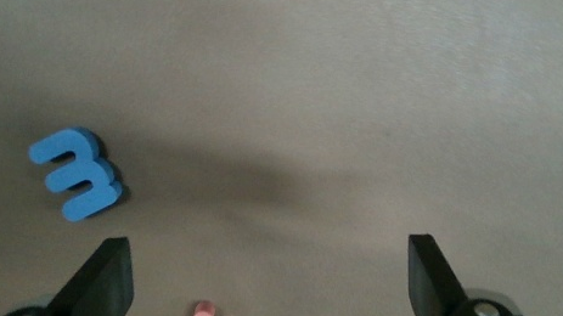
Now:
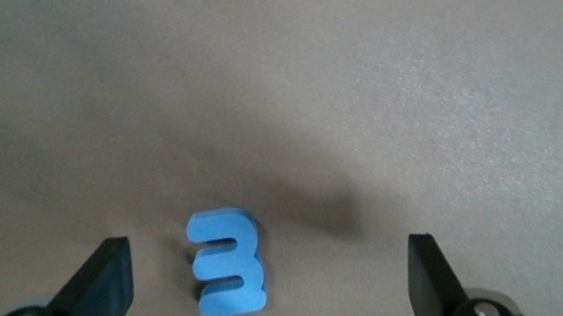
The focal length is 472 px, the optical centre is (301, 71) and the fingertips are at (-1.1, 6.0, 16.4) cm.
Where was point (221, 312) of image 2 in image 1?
[82, 213]
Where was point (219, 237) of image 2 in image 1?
[59, 153]
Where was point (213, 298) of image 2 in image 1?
[71, 203]
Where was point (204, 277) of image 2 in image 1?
[58, 189]
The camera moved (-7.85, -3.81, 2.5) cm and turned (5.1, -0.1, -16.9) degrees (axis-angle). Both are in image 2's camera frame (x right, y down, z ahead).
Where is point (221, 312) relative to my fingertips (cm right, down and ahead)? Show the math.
Same point in image 1: (82, 213)
Lens distortion: small
Corrected for the turn = (82, 213) rotated by (-5.1, 0.1, 16.9) degrees = (39, 187)
Parallax in x = 39 - 221 = -182 px
Pixels from centre = 39 - 301 = -262 px
Depth = (focal length * move right - pixels from centre * move ahead) / parallax = (472 * (-7.85) - (-262) * 2.5) / (-182) = (-3705.2 - (-655)) / (-182) = -3050.2 / (-182) = 16.8 cm
Right of the camera = (x - centre x) * depth / focal length = (221 - 301) * 16.8 / 472 = -2.8 cm
Down from the camera = (y - centre y) * depth / focal length = (312 - 71) * 16.8 / 472 = 8.6 cm
Offset = (right, down, depth) - fingertips = (-2.8, 8.6, 16.8) - (-1.1, 6.0, 16.4) = (-1.7, 2.6, 0.4) cm
Between the fingers? no
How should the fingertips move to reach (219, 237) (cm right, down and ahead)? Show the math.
Same point in image 1: (59, 153)
Lens distortion: small
Corrected for the turn = (59, 153) rotated by (-5.1, 0.1, 16.9) degrees = (37, 121)
Parallax in x = 37 - 219 = -182 px
Pixels from centre = 37 - 301 = -264 px
Depth = (focal length * move right - pixels from centre * move ahead) / parallax = (472 * (-7.85) - (-264) * 2.5) / (-182) = (-3705.2 - (-660)) / (-182) = -3045.2 / (-182) = 16.7 cm
Right of the camera = (x - centre x) * depth / focal length = (219 - 301) * 16.7 / 472 = -2.9 cm
Down from the camera = (y - centre y) * depth / focal length = (237 - 71) * 16.7 / 472 = 5.9 cm
Offset = (right, down, depth) - fingertips = (-2.9, 5.9, 16.7) - (-1.1, 6.0, 16.4) = (-1.8, -0.1, 0.3) cm
Between the fingers? yes
